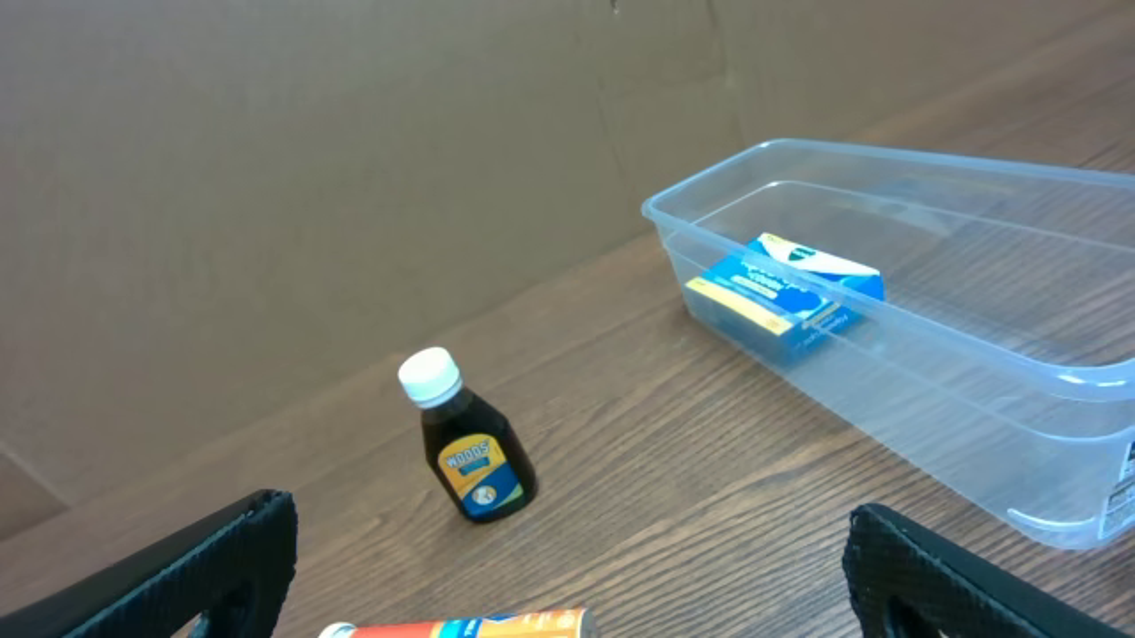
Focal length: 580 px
Depth of the container at (979, 371) from the viewer? A rough figure will do.
Answer: ~21cm
I'd like to know the width of the bottle at (479, 461). A rough figure will do.
Answer: ~5cm
